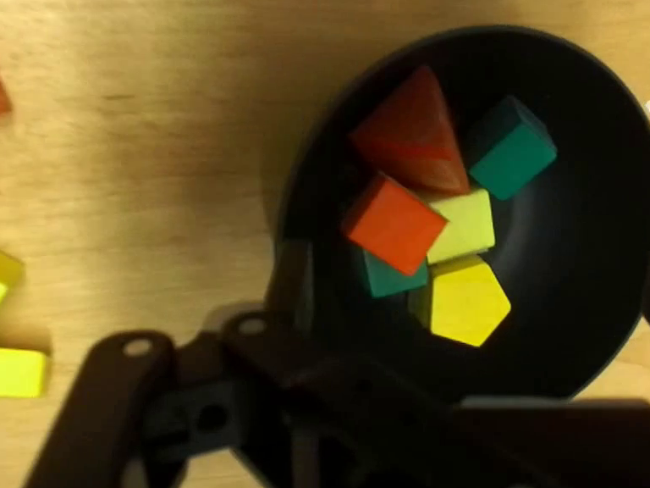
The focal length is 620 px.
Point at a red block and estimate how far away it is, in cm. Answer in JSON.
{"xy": [403, 139], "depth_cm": 25.1}
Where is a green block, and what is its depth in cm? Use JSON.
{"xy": [509, 150], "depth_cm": 26.7}
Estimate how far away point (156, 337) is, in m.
0.108
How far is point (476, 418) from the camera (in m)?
0.089
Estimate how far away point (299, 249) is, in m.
0.147
